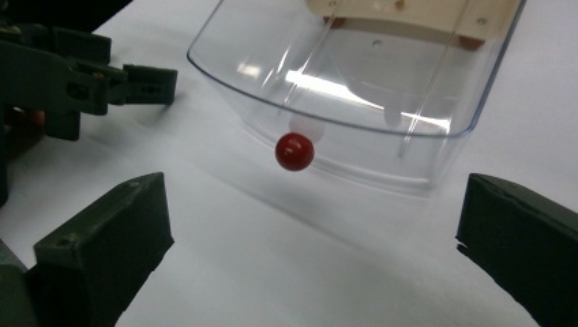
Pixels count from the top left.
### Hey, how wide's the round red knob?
I'd estimate 17 millimeters.

